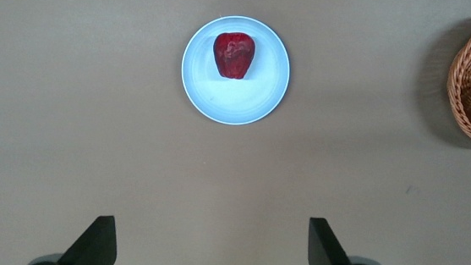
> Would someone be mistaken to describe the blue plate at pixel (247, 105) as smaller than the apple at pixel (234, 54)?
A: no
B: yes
B
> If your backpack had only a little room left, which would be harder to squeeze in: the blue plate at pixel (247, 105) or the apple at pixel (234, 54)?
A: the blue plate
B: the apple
A
